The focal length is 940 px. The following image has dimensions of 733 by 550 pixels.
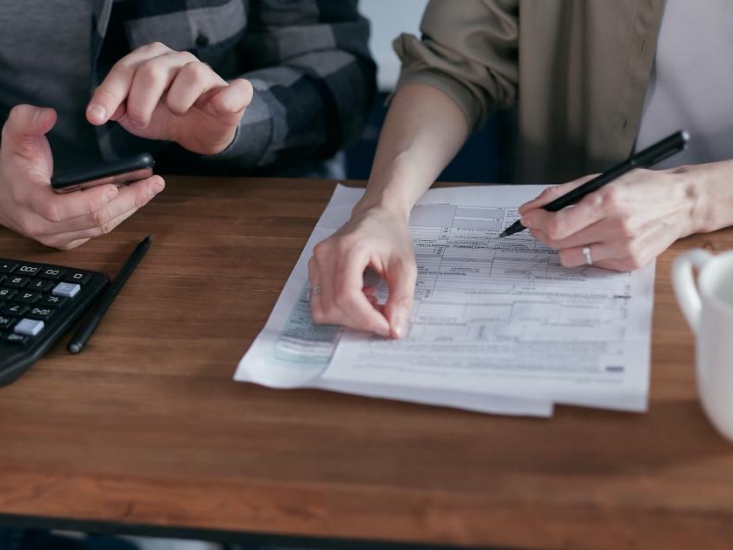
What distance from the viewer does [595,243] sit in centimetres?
81

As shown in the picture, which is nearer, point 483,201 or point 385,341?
point 385,341

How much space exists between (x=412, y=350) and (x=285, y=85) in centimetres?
57

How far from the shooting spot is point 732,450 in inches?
24.4

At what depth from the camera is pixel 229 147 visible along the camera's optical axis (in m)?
1.08

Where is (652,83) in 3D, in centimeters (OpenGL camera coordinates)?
(33, 22, -111)

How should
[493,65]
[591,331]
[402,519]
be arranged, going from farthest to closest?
[493,65] > [591,331] > [402,519]

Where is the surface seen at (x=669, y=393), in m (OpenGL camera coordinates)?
(0.21, -0.08, -0.67)

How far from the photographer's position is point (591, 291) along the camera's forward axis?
79 cm

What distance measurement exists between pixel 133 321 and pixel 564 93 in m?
0.64

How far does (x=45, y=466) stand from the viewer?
0.64m

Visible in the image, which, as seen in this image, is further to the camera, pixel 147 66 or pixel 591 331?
pixel 147 66

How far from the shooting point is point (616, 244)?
801 millimetres

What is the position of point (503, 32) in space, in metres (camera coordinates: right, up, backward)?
(0.16, 0.29, -1.12)

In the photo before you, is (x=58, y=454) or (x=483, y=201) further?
(x=483, y=201)

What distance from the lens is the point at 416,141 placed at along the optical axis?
1.01 metres

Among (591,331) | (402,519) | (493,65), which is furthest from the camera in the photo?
(493,65)

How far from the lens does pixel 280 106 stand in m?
1.17

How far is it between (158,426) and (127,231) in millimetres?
353

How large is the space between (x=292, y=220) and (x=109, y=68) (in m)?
0.46

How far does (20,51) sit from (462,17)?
609 mm

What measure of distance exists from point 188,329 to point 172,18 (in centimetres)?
58

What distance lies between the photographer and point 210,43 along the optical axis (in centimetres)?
124
